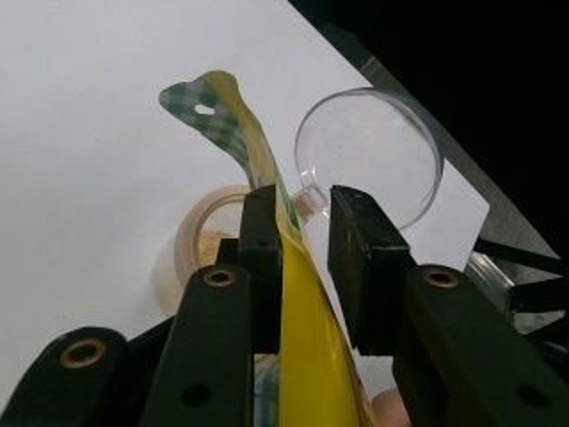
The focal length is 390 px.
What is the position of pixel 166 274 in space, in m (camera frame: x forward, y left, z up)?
(0.282, 0.087, -0.045)

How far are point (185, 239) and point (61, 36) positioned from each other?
9.05 inches

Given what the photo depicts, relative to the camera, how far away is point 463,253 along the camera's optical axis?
43.1 cm

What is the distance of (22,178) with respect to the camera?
0.259m

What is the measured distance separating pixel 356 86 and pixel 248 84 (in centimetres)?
14.0

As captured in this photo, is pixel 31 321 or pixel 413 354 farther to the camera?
pixel 31 321

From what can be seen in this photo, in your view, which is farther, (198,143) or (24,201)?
(198,143)

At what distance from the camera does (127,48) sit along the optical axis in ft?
1.085

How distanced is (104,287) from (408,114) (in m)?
0.220

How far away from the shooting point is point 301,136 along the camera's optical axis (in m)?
0.214

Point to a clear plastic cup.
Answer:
(370, 155)

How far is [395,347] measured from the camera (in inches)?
3.15

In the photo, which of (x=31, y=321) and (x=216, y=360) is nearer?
(x=216, y=360)

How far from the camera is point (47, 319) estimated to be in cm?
23.8

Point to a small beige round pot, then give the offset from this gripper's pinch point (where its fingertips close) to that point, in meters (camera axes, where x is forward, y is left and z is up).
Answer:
(200, 244), offset (0.108, 0.053, -0.016)

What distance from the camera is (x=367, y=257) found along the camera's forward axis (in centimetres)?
7.8

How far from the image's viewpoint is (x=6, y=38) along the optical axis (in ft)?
0.937

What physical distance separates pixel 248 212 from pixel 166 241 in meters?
0.210

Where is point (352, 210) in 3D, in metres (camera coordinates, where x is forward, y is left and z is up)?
(0.095, -0.017, 0.001)
